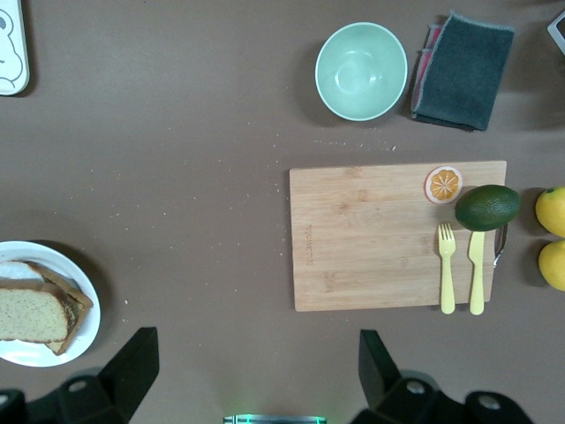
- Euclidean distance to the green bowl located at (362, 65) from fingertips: 42.3 cm
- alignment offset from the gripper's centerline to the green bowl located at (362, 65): right: 12.2 cm and up: 22.7 cm
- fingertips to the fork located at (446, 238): 44.7 cm
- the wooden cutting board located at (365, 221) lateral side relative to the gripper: right
